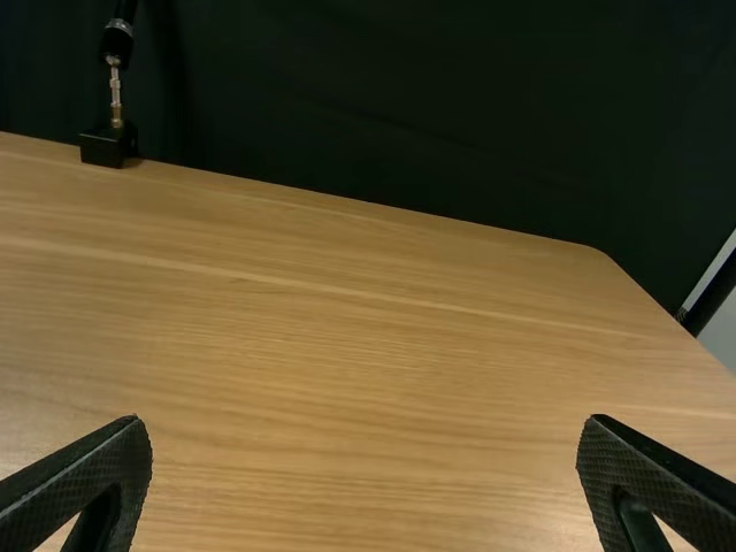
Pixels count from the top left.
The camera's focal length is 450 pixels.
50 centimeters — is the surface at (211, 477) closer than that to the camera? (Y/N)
Y

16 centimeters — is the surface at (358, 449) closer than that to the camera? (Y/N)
N

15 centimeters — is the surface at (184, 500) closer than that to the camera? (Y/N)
N

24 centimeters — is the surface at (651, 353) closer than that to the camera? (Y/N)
N

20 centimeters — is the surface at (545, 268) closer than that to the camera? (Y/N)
N

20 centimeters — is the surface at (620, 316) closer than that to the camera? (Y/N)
N

